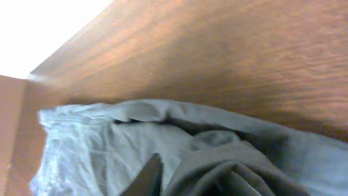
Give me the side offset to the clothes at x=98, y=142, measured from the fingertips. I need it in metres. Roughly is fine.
0.11 metres to the left.
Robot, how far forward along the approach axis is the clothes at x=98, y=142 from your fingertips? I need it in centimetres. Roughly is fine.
Approximately 14 centimetres.
